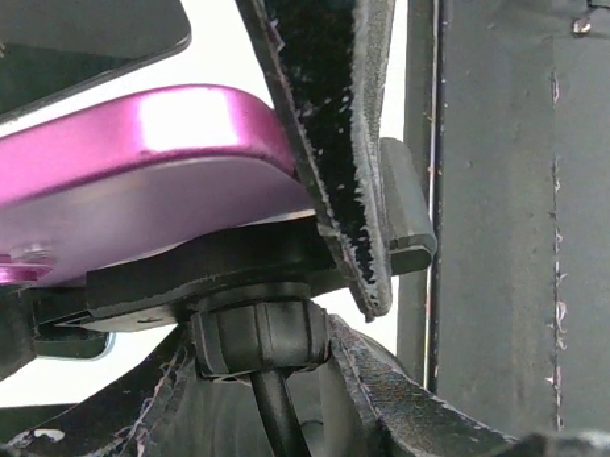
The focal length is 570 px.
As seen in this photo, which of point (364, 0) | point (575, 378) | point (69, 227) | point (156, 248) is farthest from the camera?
point (575, 378)

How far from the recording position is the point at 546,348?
11.41 inches

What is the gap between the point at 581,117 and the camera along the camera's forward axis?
31.8 cm

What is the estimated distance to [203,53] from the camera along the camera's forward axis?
0.320 m

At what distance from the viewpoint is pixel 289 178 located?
77 mm

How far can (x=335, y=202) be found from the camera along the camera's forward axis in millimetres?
80

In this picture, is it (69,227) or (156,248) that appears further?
(156,248)

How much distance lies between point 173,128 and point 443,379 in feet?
0.833

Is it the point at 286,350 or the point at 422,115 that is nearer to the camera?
the point at 286,350

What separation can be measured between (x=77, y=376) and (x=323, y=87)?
259 mm

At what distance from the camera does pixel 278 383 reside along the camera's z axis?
0.396 ft

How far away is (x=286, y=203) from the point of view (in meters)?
0.092

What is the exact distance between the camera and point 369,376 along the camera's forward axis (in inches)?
3.87

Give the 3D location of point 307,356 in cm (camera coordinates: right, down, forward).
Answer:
(0.0, 2.7, 12.1)

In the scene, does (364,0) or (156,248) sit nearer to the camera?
(364,0)

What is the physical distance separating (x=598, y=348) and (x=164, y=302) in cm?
25.5

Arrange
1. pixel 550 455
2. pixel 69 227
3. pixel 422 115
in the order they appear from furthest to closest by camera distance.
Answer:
pixel 422 115
pixel 69 227
pixel 550 455

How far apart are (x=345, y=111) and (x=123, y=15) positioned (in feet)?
0.965

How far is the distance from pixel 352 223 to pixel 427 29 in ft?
0.897

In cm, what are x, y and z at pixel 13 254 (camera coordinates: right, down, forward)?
(-4.5, 0.4, 8.6)

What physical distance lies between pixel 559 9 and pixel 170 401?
13.04 inches

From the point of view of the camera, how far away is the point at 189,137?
0.061m

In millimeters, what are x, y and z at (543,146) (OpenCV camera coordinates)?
(127, -43, 314)
